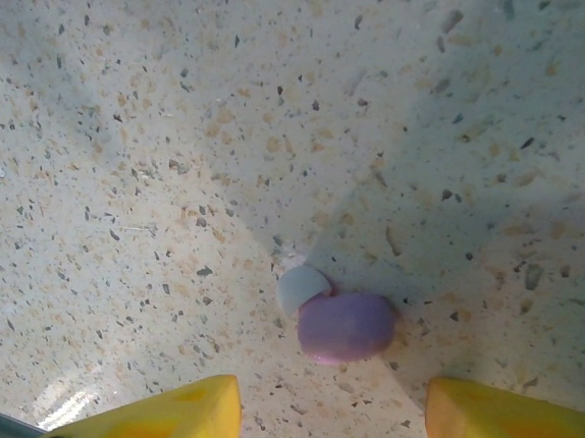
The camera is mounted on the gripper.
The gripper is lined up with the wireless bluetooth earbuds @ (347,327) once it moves 2 mm right and 23 mm up.
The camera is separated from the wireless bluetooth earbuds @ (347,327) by 79 mm.
